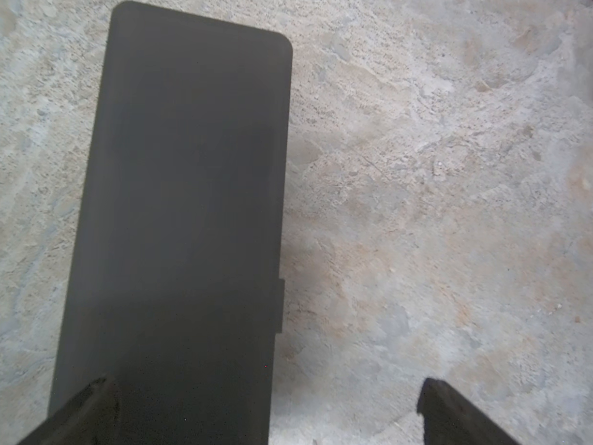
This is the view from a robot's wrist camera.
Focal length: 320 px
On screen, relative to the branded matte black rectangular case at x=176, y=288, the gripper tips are lower.
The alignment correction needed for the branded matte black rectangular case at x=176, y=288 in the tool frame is 3.2 cm to the left and 1.7 cm up.
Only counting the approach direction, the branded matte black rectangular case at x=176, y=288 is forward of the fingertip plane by 2.2 cm.
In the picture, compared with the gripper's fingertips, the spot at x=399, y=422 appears lower.
